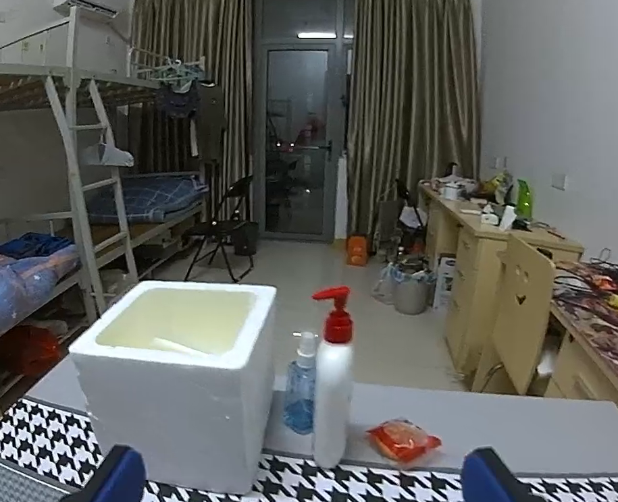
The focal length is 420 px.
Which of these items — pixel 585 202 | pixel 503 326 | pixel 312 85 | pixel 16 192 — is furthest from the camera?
pixel 312 85

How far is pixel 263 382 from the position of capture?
414 mm

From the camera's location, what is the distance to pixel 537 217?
7.400 feet

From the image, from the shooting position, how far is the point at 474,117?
3476 mm

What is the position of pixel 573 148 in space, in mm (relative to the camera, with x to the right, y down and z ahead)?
(1355, -604, 1807)

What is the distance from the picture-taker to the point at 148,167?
392.4 centimetres

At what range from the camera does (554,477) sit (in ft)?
1.236

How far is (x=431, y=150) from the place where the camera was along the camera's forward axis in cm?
363.6

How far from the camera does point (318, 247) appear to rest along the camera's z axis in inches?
158.50

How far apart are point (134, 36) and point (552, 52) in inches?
145.91

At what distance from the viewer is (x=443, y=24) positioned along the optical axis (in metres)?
3.312

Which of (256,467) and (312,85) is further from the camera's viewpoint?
(312,85)

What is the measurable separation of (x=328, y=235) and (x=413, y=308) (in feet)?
5.586

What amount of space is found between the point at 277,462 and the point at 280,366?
5.188ft

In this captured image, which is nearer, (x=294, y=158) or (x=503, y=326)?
(x=503, y=326)

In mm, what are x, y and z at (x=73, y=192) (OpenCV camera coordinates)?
(-1079, -319, 1704)

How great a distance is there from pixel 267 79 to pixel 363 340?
2.776 m

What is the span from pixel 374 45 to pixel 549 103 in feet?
6.142

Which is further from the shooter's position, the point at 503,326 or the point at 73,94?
the point at 73,94

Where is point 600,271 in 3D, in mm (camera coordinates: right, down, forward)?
(1012, 18, 1190)

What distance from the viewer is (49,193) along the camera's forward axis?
280.6cm

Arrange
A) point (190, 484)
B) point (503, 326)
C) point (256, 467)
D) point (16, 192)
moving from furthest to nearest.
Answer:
point (16, 192) > point (503, 326) > point (256, 467) > point (190, 484)

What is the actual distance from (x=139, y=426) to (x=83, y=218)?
167.1cm
